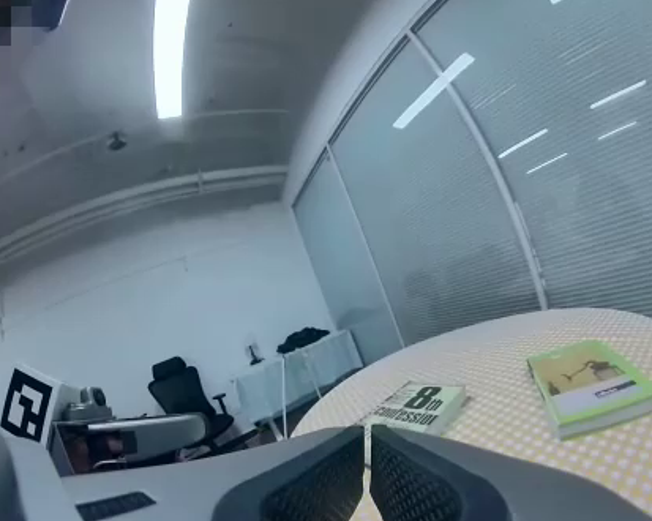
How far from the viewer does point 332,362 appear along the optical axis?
2239 millimetres

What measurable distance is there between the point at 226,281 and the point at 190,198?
1.190 m

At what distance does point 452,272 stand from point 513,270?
1.187 ft

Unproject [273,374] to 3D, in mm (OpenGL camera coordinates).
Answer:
(-494, -1003, -1978)

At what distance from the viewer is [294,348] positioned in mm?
2524

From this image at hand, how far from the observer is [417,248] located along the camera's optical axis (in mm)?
1448

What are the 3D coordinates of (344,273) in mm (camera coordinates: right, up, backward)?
(178, -125, -2278)

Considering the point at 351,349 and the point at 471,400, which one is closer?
the point at 471,400

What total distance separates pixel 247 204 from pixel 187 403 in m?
2.366

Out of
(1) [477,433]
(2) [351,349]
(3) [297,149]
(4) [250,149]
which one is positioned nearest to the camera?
(1) [477,433]

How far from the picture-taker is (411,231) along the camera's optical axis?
1471mm

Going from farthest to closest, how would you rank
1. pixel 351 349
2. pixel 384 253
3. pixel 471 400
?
pixel 351 349, pixel 384 253, pixel 471 400

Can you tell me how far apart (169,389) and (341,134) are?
2.740 meters

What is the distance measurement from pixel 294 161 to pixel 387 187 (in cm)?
147.2

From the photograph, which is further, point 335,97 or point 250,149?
point 250,149

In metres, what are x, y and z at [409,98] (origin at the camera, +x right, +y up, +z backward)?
(0.453, 0.980, -1.275)

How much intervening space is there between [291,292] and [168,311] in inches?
55.05

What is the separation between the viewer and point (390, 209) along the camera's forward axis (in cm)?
159.9

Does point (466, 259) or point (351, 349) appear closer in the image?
point (466, 259)

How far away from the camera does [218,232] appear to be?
285.4 centimetres

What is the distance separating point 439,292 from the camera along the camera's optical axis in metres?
1.343

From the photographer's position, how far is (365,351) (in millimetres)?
2267

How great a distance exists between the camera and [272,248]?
2.966 m
